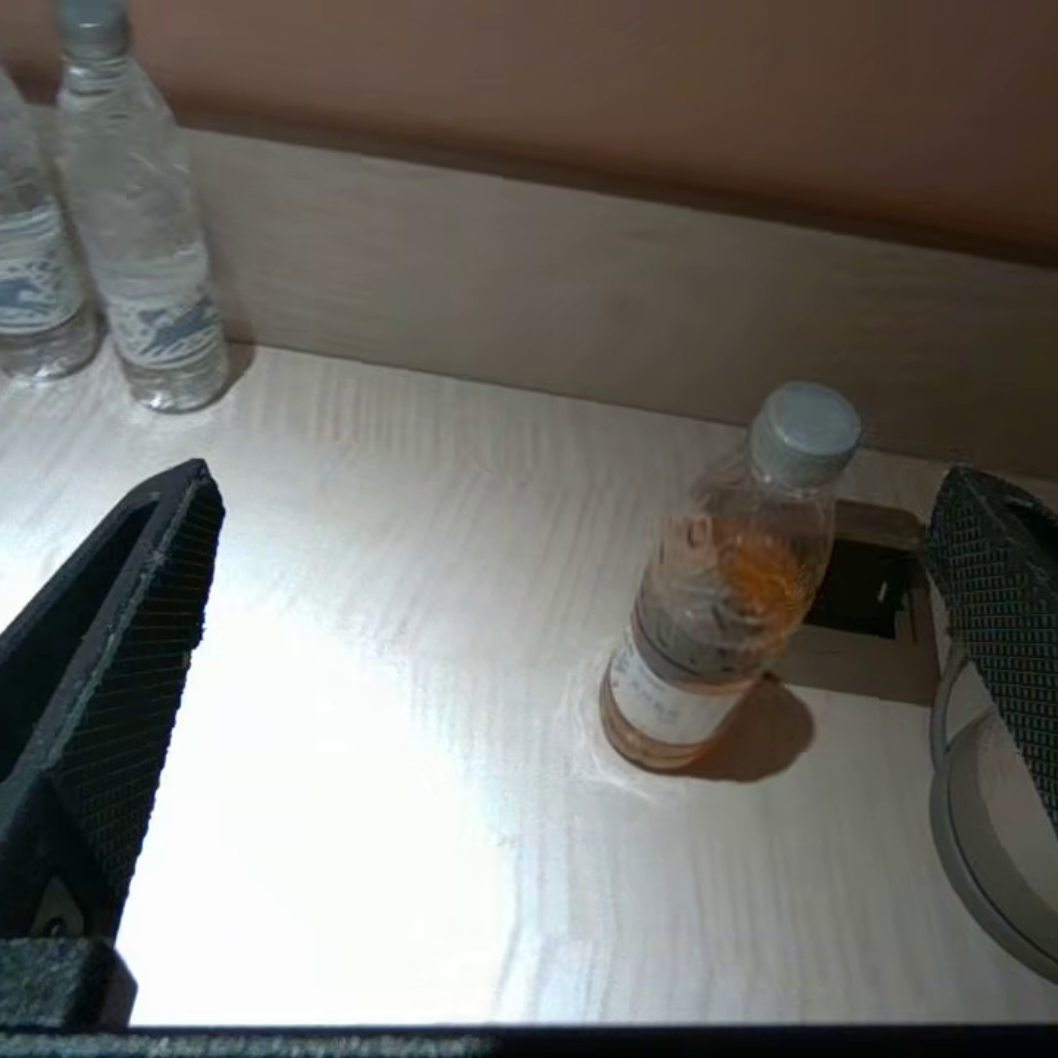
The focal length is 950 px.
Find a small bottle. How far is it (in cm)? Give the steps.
Position in the image: (121, 137)
Edge pixels: (72, 215), (193, 192)
Size in pixels = √((193 - 72)² + (215 - 192)²) = 123 px
True size ≈ 6.2 cm
Distance from the camera = focal length × true size / size in pixels = 950 × 6.2 / 123 = 47.9 cm
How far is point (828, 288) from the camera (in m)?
0.509
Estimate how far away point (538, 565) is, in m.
0.532
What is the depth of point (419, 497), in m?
0.555
